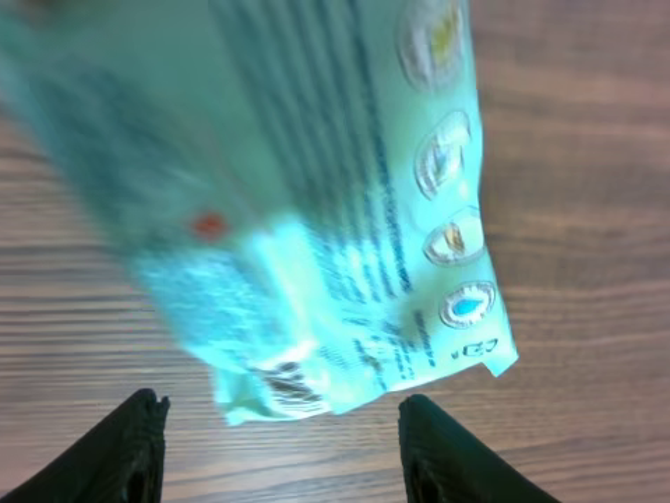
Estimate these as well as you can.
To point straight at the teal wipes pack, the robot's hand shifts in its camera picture up.
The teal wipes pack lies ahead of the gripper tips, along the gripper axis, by 23 millimetres.
